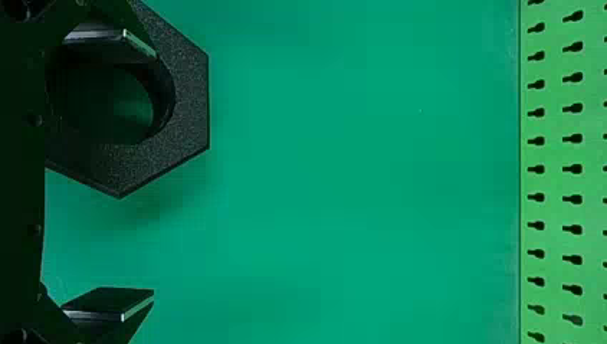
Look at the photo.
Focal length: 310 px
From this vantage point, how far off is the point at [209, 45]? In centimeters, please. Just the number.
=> 47.3
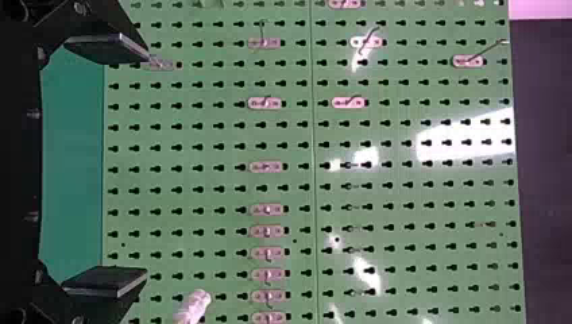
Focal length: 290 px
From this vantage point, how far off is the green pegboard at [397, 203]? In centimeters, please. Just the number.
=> 69.5
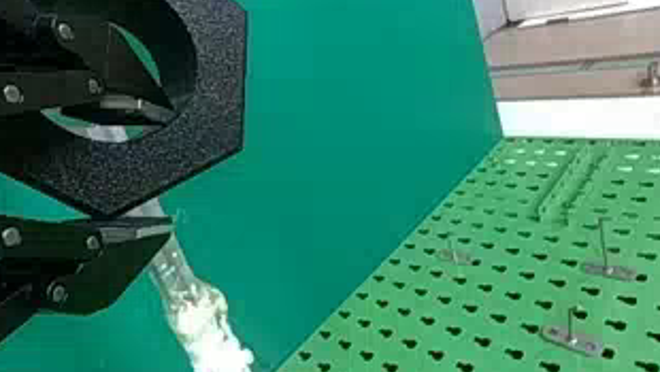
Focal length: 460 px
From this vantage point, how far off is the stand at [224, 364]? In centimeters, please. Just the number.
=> 35.7
